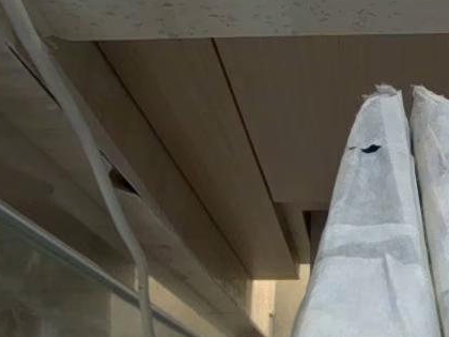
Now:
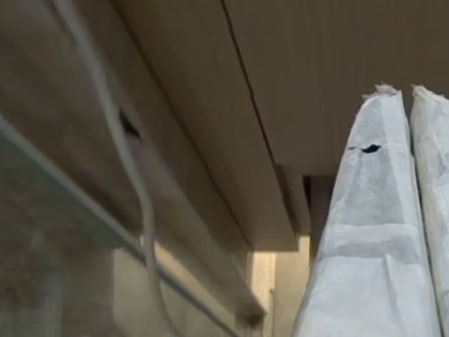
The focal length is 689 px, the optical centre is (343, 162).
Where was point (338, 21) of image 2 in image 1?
[339, 75]
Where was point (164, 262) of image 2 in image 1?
[158, 302]
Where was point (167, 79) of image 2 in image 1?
[162, 126]
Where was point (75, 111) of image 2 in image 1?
[65, 170]
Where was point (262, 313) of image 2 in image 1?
out of view
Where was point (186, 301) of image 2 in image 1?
out of view
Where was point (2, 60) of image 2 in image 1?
out of view
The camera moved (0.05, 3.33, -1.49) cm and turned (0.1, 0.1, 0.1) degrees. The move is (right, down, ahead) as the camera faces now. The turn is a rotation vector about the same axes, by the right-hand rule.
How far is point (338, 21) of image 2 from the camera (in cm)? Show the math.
Match in image 1: (339, 75)
Lens distortion: small
Without the rotation = (339, 75) rotated by (-0.1, -0.1, -0.1) degrees = (338, 76)
Parallax in y = 76 − 21 = 55 px
Pixels from centre = 76 − 162 = -86 px
Depth = (focal length × move down − pixels from centre × move ahead) / parallax = (689 × 3.33 − (-86) × (-1.49)) / 55 = (2294.37 − 128.14) / 55 = 2166.23 / 55 = 39.4 cm
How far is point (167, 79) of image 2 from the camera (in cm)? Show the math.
Match in image 1: (162, 126)
Lens distortion: small
Without the rotation = (162, 126) rotated by (-0.1, -0.1, -0.1) degrees = (161, 128)
Parallax in y = 128 − 79 = 49 px
Pixels from centre = 128 − 162 = -34 px
Depth = (focal length × move down − pixels from centre × move ahead) / parallax = (689 × 3.33 − (-34) × (-1.49)) / 49 = (2294.37 − 50.66) / 49 = 2243.71 / 49 = 45.8 cm
